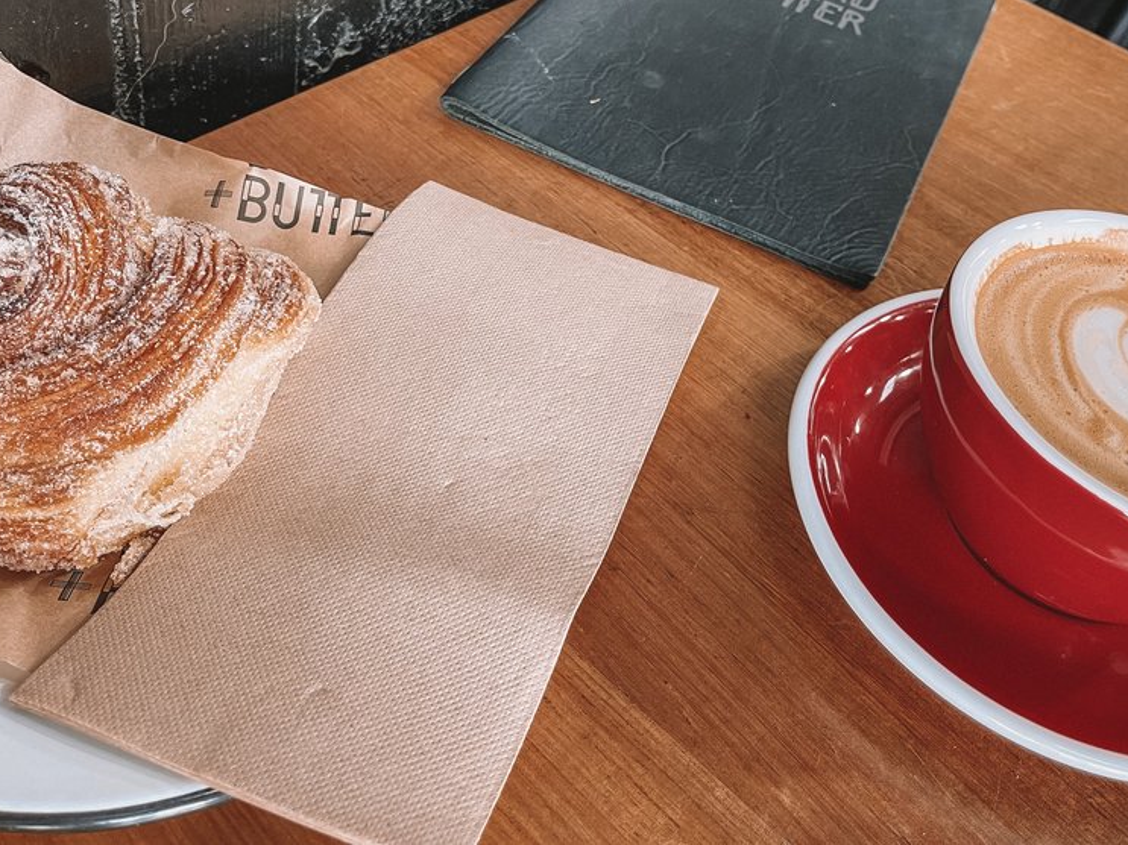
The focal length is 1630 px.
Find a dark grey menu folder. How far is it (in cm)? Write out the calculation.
Pixel: (735, 69)
Edge pixels: (507, 32), (945, 105)
Apparent size = sqrt((945 - 507)**2 + (105 - 32)**2) = 444 px
Actual size ~ 16.0 cm
Depth = focal length * actual size / apparent size = 1630 * 16.0 / 444 = 58.7 cm
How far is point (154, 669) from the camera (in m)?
0.386
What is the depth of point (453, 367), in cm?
45.0
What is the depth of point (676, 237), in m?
0.527
